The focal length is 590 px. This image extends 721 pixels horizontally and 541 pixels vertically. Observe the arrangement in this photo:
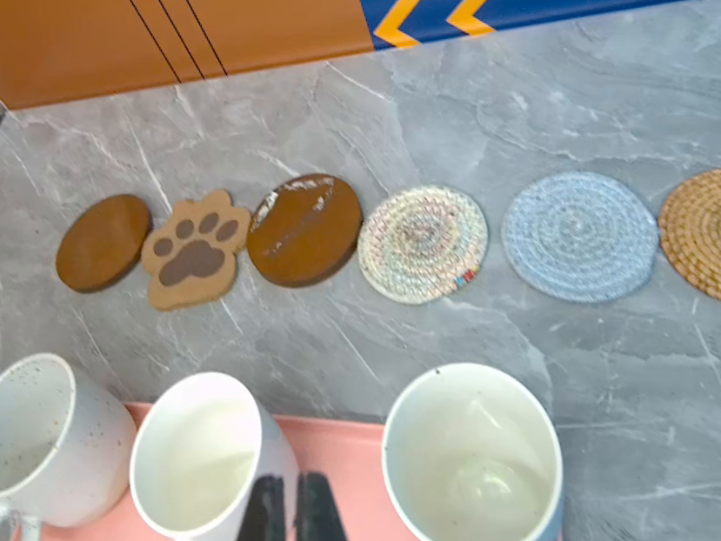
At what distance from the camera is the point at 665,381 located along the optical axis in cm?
39.7

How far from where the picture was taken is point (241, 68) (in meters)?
0.72

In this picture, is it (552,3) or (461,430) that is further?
(552,3)

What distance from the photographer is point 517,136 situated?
52.3 cm

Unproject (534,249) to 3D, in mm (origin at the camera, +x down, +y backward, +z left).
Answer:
(-19, -457, -128)

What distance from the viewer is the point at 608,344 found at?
41.7 cm

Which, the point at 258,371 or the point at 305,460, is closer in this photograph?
the point at 305,460

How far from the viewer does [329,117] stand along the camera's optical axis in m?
0.60

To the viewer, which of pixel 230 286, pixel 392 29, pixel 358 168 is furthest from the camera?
pixel 392 29

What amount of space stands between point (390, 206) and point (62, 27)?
0.52 m

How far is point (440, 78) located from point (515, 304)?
0.815ft

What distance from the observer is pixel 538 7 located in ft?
1.97

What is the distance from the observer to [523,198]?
48.1cm

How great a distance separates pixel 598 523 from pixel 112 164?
1.898 feet

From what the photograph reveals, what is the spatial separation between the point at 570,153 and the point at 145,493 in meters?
0.39

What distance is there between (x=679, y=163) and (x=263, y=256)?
0.34 meters

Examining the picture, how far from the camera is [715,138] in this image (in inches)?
18.53

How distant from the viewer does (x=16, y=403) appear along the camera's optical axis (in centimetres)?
43.0

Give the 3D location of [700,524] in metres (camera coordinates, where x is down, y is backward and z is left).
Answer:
(0.122, -0.359, -0.179)

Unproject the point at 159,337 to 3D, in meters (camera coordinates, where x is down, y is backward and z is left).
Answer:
(0.054, -0.521, 0.180)

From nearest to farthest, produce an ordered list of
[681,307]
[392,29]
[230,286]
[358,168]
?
[681,307]
[230,286]
[358,168]
[392,29]

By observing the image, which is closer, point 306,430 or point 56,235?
point 306,430

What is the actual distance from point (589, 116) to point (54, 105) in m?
0.69
